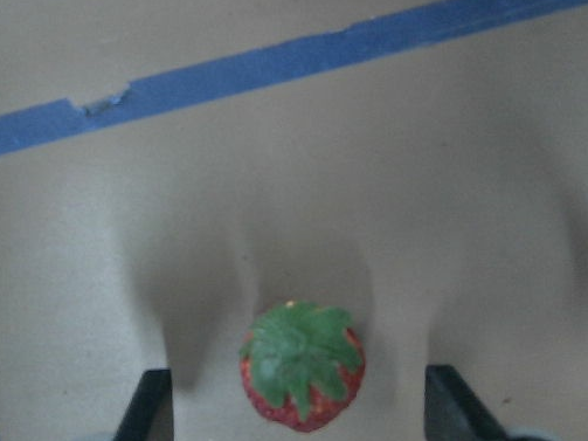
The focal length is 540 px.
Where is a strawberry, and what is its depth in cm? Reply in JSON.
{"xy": [302, 351], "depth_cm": 12.8}
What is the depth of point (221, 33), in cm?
13.8
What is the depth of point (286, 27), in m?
0.14
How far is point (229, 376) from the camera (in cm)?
15.5
